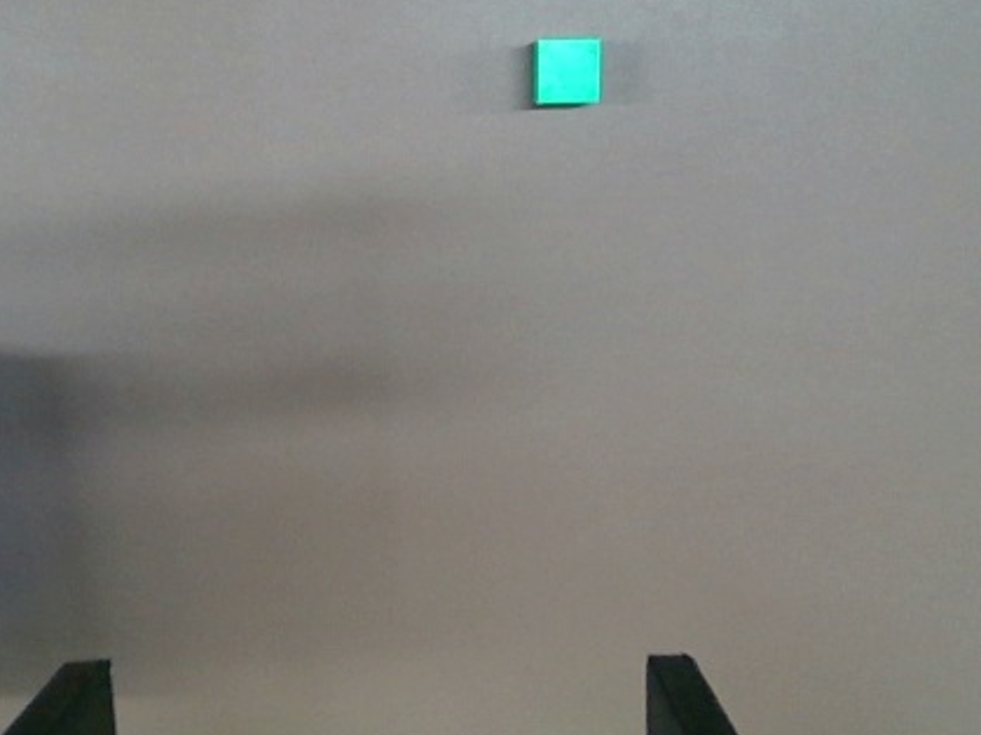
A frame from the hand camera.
Work out how far left or right the green cube at (x=567, y=64) is from the claw.
[A] left: 8.5 cm
[B] right: 8.5 cm
[B]
Looking at this wrist-camera photo, should the end effector go up or down to be pointed right at the green cube at (x=567, y=64)?
[A] down
[B] up
[B]
Distance of the green cube at (x=567, y=64) from the lens?
[A] 19.9 cm
[B] 50.5 cm
[C] 31.7 cm
[D] 80.4 cm
[B]
